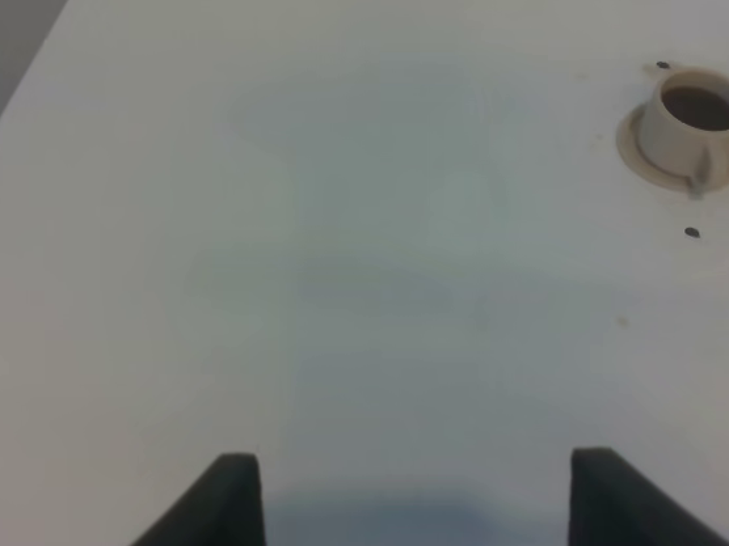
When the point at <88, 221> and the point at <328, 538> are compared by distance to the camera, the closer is the point at <328, 538>.
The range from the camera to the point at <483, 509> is 33.7 cm.
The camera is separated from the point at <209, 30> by 50.3 cm.
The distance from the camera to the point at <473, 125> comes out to 46.0 cm.
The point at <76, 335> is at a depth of 38.2 cm.
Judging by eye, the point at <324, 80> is 47.9 cm from the camera.
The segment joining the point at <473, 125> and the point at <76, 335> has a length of 24.3 cm.
